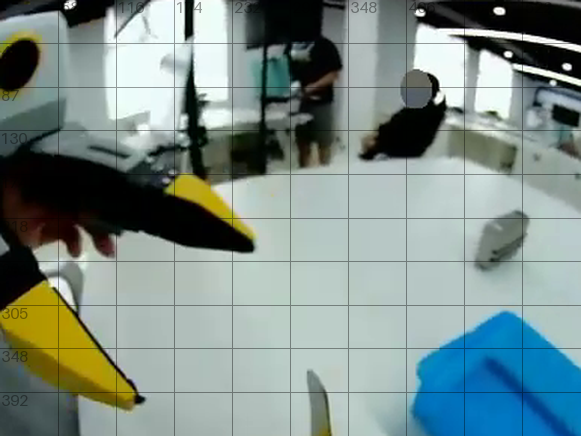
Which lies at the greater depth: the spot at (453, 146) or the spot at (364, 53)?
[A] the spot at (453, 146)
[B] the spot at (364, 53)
B
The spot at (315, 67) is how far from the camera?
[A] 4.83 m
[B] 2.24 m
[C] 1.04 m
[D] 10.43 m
B
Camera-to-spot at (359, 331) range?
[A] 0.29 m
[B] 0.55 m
A
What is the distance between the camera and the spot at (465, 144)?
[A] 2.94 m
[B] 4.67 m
A
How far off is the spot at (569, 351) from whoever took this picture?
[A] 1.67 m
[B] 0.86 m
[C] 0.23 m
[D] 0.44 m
C
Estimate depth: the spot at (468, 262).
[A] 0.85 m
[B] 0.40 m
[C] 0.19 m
B
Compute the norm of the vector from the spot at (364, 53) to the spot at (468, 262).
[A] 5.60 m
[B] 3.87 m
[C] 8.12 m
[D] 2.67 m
B
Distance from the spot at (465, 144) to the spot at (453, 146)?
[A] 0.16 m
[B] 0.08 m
A
